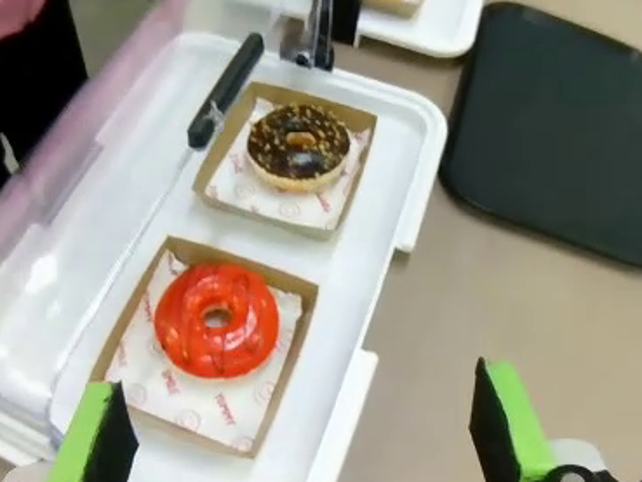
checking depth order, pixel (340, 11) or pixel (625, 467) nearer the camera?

pixel (625, 467)

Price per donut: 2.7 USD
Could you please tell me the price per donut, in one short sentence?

The price per donut is 2.7 USD.

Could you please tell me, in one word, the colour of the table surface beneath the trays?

Brown

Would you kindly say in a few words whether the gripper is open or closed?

The gripper is open.

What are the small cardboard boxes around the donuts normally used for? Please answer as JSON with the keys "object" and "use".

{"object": "small cardboard box", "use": "holding and serving food"}

